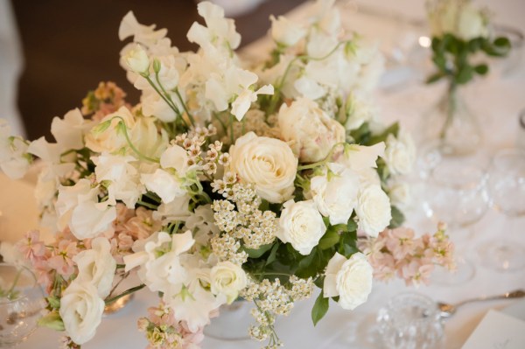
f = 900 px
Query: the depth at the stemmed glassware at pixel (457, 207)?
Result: The camera is separated from the stemmed glassware at pixel (457, 207) by 114.0 cm.
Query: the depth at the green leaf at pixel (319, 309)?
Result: The camera is separated from the green leaf at pixel (319, 309) by 93.1 cm.
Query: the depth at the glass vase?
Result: The camera is separated from the glass vase by 138.6 cm.
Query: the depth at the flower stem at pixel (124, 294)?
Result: The camera is separated from the flower stem at pixel (124, 294) by 91.8 cm.
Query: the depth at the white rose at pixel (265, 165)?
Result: The camera is separated from the white rose at pixel (265, 165) by 88.9 cm.
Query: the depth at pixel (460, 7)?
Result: The camera is separated from pixel (460, 7) by 133.7 cm.
